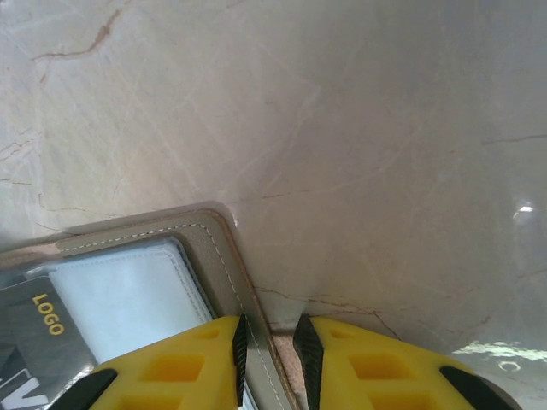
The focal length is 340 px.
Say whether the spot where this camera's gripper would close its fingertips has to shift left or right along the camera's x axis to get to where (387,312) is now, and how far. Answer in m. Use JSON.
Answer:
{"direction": "right", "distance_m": 0.027}

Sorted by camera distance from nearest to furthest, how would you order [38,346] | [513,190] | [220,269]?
1. [513,190]
2. [220,269]
3. [38,346]

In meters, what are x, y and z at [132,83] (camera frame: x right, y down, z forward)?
(-0.031, -0.028, 0.075)

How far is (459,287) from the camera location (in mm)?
72

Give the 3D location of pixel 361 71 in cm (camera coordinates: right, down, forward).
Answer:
(1.7, -2.4, 6.0)

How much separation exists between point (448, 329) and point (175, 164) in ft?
0.247

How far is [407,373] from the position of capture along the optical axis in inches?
2.47

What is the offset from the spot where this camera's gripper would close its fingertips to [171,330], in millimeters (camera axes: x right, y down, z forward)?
(-32, 4, 12)

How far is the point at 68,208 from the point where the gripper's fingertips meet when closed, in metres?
0.071

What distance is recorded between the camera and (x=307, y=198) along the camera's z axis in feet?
0.244

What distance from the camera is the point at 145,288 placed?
3.96 inches

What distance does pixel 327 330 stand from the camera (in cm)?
7.9

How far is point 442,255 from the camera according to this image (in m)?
0.070

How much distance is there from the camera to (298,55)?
62 millimetres

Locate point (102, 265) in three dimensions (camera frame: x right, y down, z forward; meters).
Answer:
(-0.051, 0.018, 0.103)

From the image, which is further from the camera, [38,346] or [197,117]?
[38,346]

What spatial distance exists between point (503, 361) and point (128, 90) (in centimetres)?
10.7

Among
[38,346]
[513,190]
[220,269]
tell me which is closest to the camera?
[513,190]

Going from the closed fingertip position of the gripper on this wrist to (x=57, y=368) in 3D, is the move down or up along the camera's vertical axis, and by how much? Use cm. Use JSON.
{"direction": "down", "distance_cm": 2.4}

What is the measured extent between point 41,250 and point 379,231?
107 millimetres

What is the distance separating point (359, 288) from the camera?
8.0 cm

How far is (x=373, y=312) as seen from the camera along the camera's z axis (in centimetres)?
8.2

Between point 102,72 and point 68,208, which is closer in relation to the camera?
point 102,72

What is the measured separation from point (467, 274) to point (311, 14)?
60mm

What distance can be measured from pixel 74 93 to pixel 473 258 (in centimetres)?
9.8

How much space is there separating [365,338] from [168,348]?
1.68 inches
